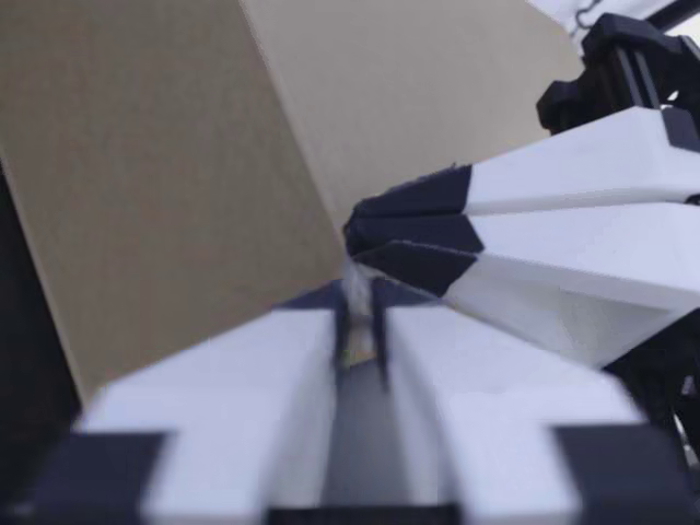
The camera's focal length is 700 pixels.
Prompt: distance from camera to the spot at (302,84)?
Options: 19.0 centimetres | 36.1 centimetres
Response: 19.0 centimetres

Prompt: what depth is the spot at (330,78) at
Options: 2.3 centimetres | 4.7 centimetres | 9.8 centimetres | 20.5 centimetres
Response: 20.5 centimetres

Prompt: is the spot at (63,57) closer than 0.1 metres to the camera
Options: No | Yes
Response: No

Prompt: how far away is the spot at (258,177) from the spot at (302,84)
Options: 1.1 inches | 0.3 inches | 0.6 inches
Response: 1.1 inches

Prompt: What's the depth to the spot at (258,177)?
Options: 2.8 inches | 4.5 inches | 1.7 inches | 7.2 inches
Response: 7.2 inches

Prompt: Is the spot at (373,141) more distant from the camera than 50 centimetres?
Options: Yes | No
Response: No

